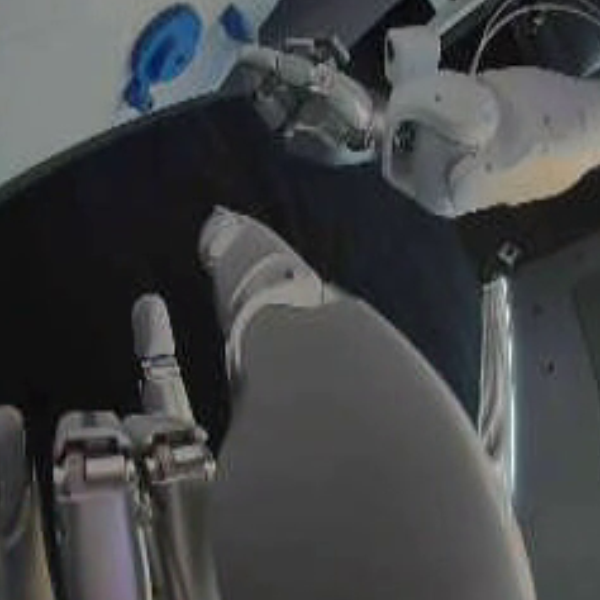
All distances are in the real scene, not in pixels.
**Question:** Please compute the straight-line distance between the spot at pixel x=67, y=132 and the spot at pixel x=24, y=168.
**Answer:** The straight-line distance between the spot at pixel x=67, y=132 and the spot at pixel x=24, y=168 is 4 cm.

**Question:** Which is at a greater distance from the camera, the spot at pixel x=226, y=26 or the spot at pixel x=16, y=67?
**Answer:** In this photo, of the spot at pixel x=226, y=26 and the spot at pixel x=16, y=67, the more distant one is the spot at pixel x=226, y=26.

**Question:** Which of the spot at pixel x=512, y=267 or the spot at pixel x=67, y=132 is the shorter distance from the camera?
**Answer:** Of the spot at pixel x=67, y=132 and the spot at pixel x=512, y=267, the one nearer the lens is the spot at pixel x=67, y=132.

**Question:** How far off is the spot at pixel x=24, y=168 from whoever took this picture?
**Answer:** The spot at pixel x=24, y=168 appears at a camera distance of 20 cm.

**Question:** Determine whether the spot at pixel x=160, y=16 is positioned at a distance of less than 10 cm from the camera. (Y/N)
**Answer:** N

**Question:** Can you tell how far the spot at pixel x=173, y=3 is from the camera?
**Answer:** The spot at pixel x=173, y=3 has a depth from the camera of 21 cm.

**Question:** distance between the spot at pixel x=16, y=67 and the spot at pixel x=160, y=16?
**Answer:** Between the spot at pixel x=16, y=67 and the spot at pixel x=160, y=16, the distance is 11 cm.

